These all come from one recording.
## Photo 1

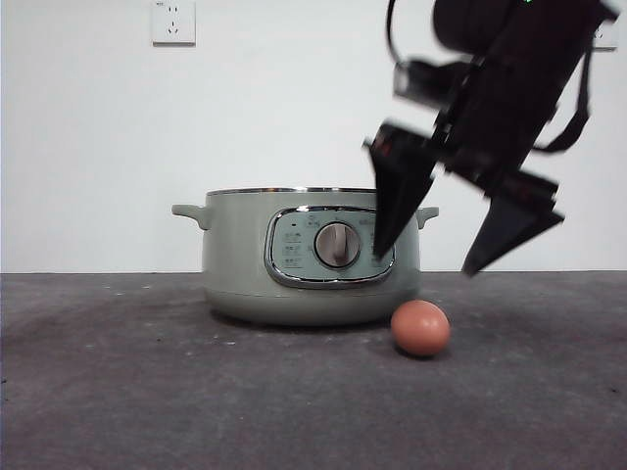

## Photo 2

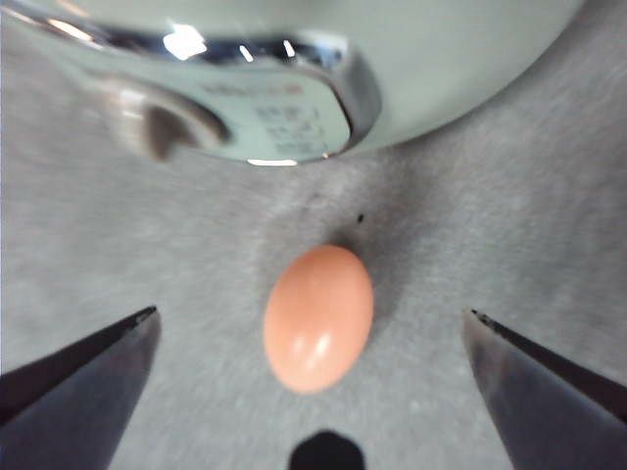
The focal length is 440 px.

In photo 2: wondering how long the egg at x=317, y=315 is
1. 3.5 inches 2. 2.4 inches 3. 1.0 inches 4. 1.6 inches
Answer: 2
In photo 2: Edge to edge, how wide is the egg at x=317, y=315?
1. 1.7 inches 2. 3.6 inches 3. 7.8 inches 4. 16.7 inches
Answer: 1
